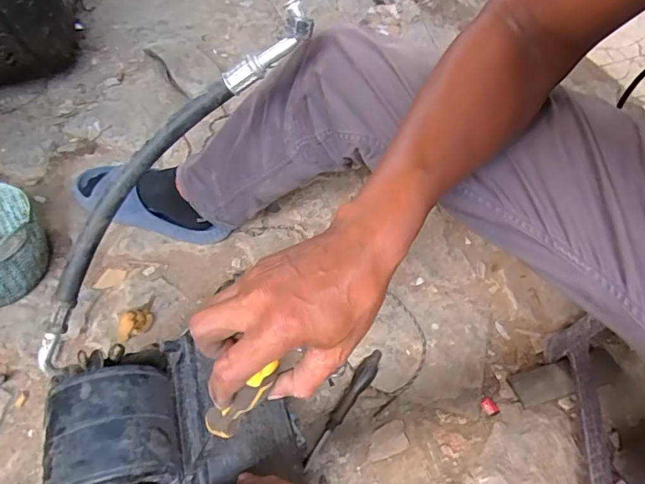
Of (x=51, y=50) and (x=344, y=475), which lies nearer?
(x=344, y=475)

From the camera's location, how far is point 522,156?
43.7 centimetres

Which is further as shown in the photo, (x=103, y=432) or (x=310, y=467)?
(x=310, y=467)

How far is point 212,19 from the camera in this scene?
122.6 centimetres

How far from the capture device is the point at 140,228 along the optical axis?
85.2 centimetres

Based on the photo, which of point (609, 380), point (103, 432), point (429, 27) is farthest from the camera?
point (429, 27)

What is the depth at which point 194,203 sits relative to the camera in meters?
0.79

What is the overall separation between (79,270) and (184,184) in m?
0.29

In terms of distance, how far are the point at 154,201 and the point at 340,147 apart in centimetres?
41.5

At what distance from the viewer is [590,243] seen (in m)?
0.41

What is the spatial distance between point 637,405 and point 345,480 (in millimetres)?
439

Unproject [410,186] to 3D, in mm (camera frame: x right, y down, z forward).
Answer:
(62, -40, 345)

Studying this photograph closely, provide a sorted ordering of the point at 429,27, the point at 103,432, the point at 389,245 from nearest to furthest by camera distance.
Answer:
the point at 389,245
the point at 103,432
the point at 429,27

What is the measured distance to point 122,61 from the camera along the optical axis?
1121 millimetres

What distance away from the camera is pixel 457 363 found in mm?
742

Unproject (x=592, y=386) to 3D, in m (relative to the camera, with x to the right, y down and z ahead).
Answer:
(0.349, 0.187, 0.648)

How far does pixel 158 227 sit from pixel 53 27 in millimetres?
414

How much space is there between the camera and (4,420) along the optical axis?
0.69m

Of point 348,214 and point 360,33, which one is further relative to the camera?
point 360,33

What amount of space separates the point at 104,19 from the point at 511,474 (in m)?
1.29

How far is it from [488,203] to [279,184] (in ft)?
0.97

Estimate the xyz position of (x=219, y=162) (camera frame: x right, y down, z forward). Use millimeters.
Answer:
(-153, -118, 704)

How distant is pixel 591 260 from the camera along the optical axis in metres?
0.41
